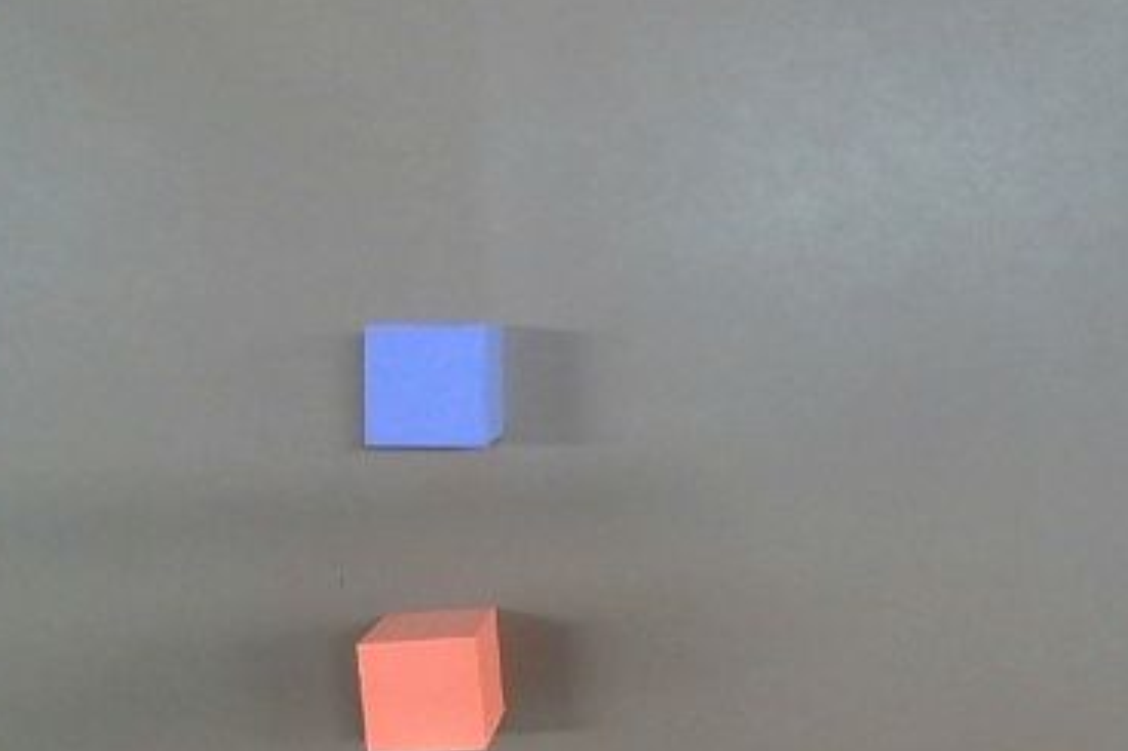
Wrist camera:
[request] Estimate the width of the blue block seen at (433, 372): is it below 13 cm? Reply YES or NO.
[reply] YES
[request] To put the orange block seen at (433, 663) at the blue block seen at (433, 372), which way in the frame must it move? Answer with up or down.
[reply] up
